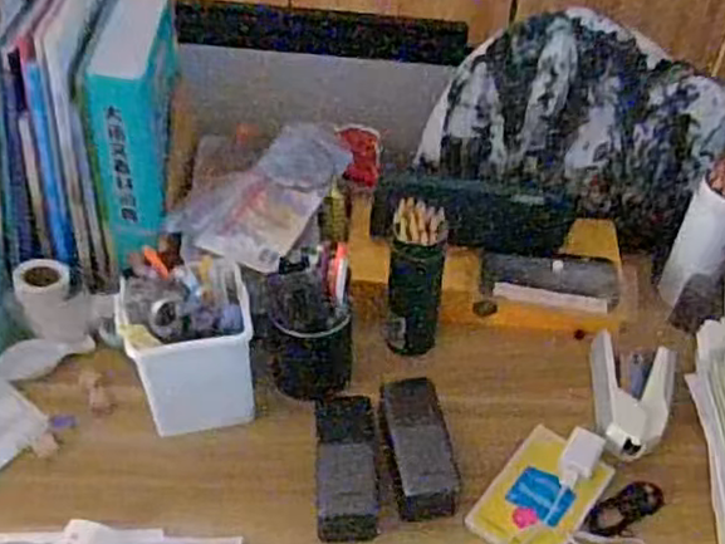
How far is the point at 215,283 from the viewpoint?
76.1 cm

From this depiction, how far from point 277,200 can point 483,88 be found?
0.254 metres

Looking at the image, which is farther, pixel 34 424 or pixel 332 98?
pixel 332 98

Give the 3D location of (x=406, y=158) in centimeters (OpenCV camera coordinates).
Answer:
(5.4, -12.7, 96.7)

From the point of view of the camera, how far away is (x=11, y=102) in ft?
2.463

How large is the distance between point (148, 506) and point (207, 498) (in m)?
0.051

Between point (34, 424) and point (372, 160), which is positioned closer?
point (34, 424)

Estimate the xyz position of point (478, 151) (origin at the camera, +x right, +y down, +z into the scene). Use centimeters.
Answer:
(13.4, -13.3, 93.8)

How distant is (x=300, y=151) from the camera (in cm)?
95.2

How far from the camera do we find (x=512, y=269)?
87.9 cm

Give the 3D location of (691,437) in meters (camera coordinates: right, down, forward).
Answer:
(0.324, 0.164, 0.765)

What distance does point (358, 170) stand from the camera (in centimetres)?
94.9

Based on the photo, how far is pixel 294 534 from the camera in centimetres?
70.0

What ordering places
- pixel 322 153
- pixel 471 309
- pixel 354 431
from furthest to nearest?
pixel 322 153 > pixel 471 309 > pixel 354 431

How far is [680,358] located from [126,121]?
590mm

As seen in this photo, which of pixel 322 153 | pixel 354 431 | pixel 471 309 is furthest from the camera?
pixel 322 153

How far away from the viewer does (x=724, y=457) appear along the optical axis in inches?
28.49

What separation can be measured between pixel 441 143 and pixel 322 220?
176 millimetres

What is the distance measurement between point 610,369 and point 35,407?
0.565 metres

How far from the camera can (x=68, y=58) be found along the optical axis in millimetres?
756

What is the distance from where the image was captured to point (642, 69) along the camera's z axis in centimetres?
87.3

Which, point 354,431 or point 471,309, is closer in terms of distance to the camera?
point 354,431

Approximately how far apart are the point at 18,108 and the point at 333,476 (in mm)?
421
